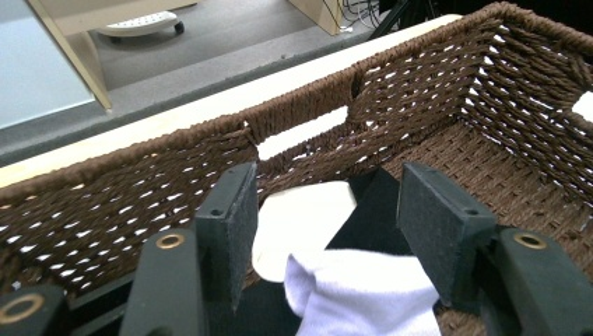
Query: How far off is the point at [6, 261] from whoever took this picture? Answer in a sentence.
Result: In camera coordinates, the point at [6, 261] has a depth of 153 mm.
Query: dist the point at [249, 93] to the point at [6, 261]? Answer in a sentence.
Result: From the point at [249, 93] to the point at [6, 261] it is 285 mm.
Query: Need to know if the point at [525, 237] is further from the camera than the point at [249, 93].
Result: no
